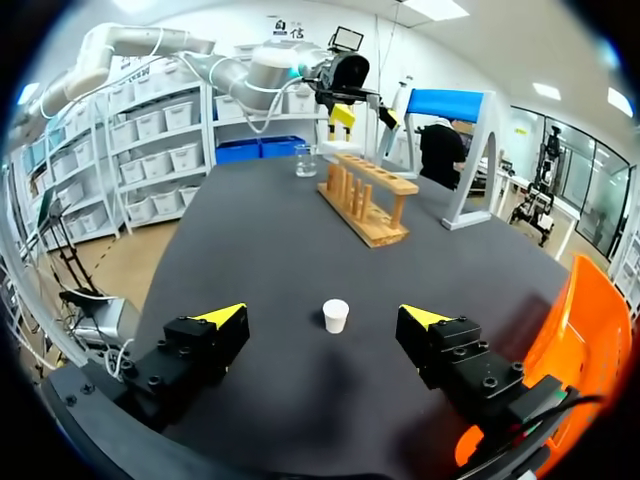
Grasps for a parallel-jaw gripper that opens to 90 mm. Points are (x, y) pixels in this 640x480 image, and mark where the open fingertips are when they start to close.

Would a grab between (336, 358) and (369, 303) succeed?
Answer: No

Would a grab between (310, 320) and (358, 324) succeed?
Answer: Yes

